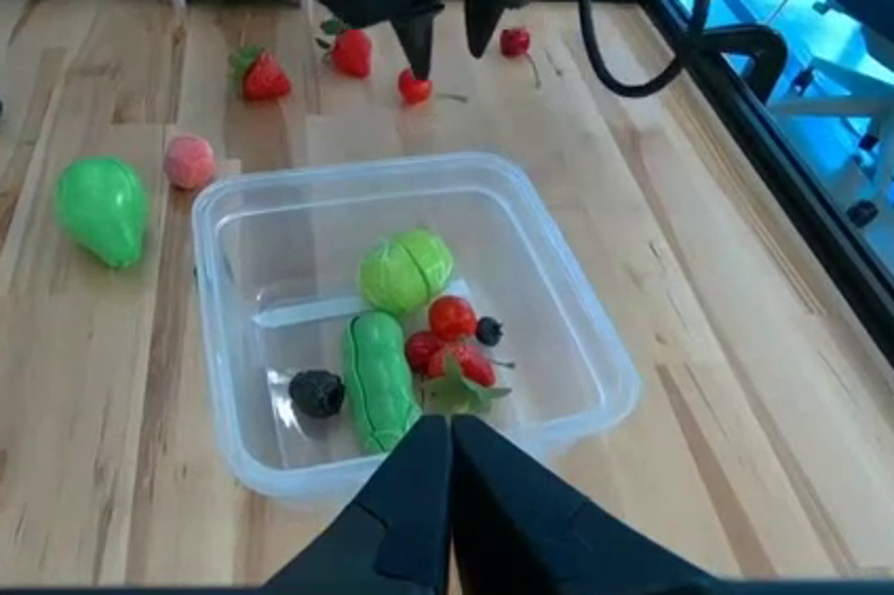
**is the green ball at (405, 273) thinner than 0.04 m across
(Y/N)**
N

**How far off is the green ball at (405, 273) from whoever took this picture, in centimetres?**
35.6 cm, roughly.

